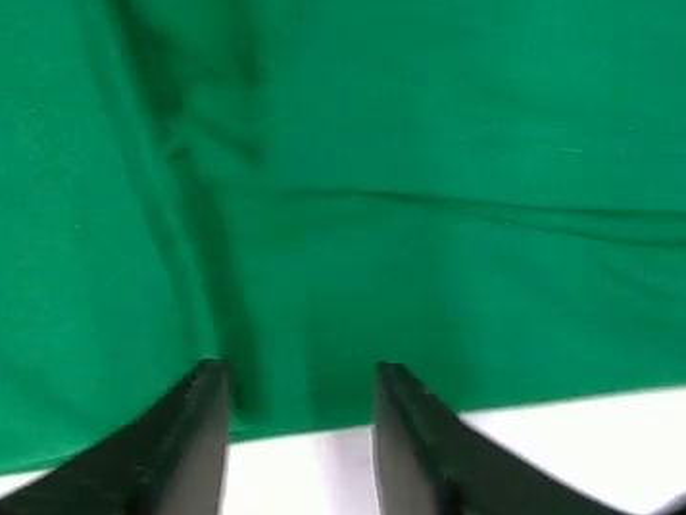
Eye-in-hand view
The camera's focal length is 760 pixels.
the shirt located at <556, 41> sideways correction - 63 millimeters right
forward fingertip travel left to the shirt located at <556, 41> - 82 millimeters
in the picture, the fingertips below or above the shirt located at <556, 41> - below
